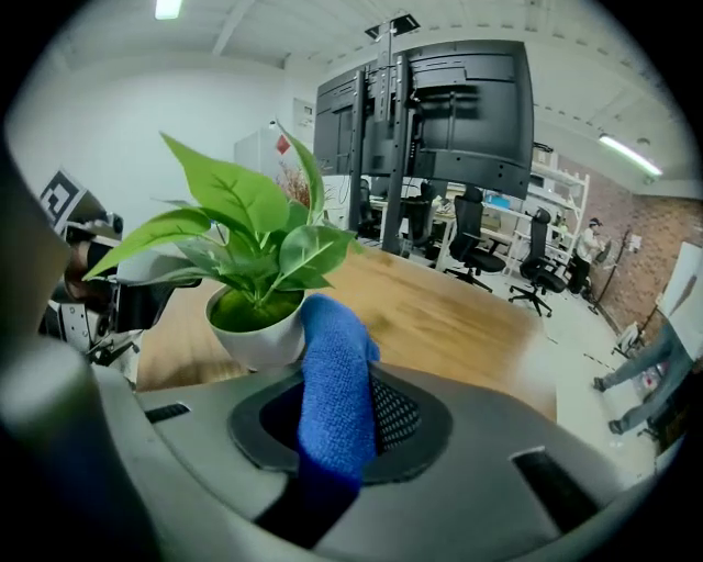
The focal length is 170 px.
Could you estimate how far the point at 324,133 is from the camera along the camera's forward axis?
0.84m

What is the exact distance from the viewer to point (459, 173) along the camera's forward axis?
46.7 centimetres

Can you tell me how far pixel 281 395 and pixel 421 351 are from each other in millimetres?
190

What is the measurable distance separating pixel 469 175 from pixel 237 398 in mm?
743

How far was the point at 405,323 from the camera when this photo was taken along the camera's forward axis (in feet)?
0.80

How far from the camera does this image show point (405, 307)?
27.7 centimetres

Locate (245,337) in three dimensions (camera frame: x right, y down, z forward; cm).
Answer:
(-8.7, 4.8, 12.1)

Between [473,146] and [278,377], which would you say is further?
[473,146]

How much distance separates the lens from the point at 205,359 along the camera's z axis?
6.25 inches

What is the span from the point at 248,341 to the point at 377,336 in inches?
6.30

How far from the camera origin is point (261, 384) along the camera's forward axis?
6.7 cm

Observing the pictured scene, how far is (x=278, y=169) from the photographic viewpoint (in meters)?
1.36

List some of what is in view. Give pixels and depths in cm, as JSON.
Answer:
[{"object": "white pot", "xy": [258, 335], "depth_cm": 12.5}, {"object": "blue cloth", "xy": [335, 385], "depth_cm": 7.5}]

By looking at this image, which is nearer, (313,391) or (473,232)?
(313,391)

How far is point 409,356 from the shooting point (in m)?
0.19

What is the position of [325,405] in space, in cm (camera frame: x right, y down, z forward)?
(-1.1, 6.0, 6.8)

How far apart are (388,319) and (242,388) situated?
220 millimetres

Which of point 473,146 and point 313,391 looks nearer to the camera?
point 313,391
